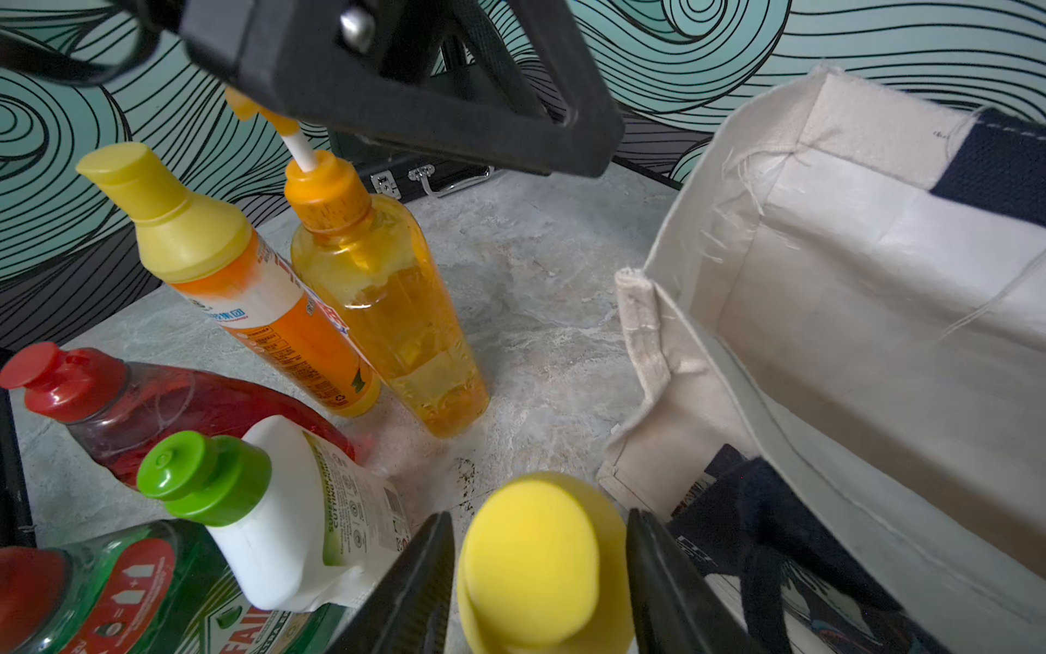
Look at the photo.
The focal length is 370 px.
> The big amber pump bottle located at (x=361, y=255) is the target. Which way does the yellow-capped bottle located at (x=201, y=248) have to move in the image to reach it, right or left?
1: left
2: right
2
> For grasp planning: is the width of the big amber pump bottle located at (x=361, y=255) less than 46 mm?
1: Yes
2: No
2
